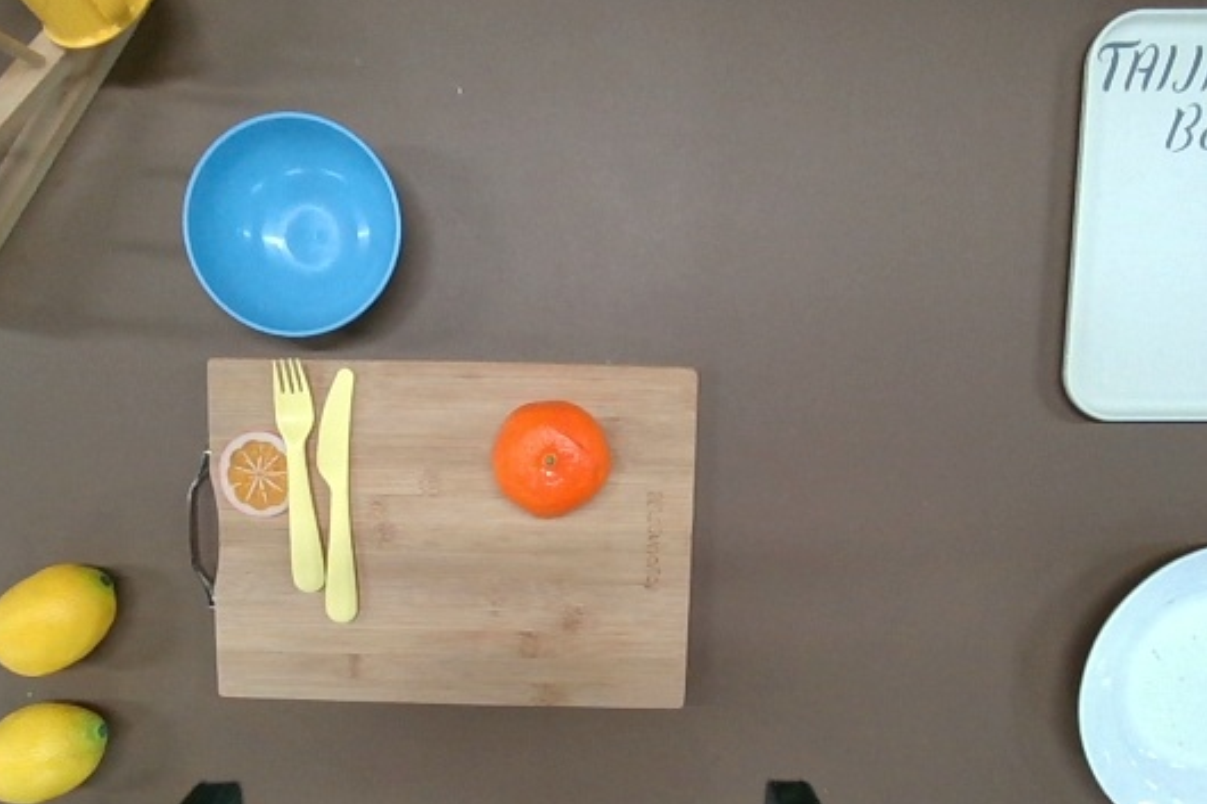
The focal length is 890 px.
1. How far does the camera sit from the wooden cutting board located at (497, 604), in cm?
61.3
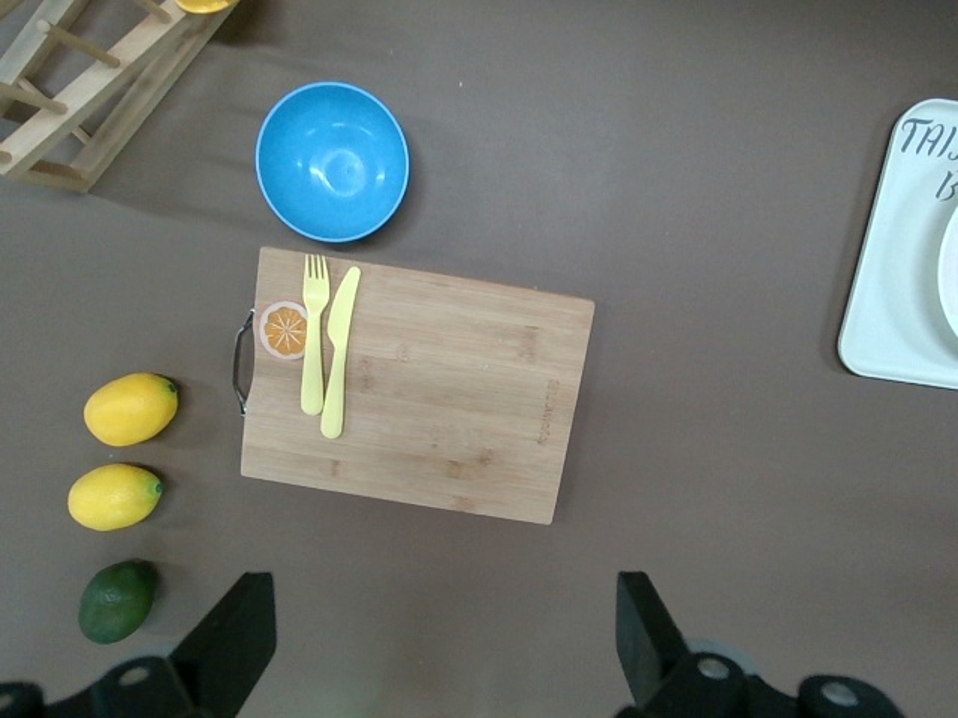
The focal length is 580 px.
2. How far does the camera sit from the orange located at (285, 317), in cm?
56.9
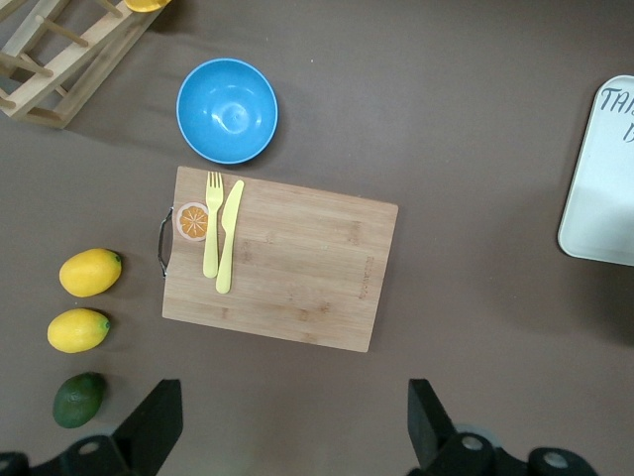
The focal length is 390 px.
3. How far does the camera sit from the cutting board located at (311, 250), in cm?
58.1
